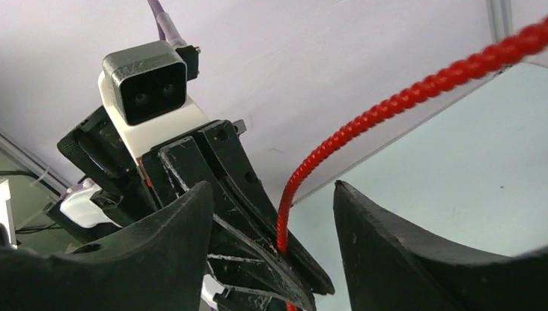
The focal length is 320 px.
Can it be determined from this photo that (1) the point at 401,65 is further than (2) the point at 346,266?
Yes

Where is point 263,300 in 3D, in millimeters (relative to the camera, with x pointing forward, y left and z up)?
(481, 16, -215)

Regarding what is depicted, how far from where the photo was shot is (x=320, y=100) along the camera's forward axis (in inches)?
29.04

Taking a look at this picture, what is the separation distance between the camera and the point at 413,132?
754 millimetres

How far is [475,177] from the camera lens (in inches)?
23.12

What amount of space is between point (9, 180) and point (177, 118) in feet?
1.846

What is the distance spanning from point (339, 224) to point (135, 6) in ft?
1.910

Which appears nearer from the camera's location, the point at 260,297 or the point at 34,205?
the point at 260,297

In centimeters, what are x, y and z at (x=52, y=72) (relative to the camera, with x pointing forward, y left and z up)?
(57.5, 40.1, 15.0)

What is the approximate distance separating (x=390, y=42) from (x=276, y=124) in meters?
0.314

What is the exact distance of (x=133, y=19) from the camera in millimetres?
568

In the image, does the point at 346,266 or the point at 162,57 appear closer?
the point at 346,266

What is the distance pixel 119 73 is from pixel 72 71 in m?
0.512

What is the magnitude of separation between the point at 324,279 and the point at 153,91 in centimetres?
14.3

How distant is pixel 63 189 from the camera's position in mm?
665

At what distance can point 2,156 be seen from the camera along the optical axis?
60.6cm

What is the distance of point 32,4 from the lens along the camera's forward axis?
52.2 centimetres

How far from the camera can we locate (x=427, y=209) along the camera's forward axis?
1.936 feet

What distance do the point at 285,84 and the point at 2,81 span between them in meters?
0.524

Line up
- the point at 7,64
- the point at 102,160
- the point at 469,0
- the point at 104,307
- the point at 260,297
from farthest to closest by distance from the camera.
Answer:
the point at 469,0, the point at 7,64, the point at 260,297, the point at 102,160, the point at 104,307

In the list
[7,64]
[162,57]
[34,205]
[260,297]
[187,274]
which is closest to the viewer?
[187,274]

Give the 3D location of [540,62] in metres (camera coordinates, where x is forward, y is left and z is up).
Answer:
(0.711, -0.599, 0.208)

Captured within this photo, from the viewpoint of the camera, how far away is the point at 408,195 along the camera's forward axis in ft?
2.078
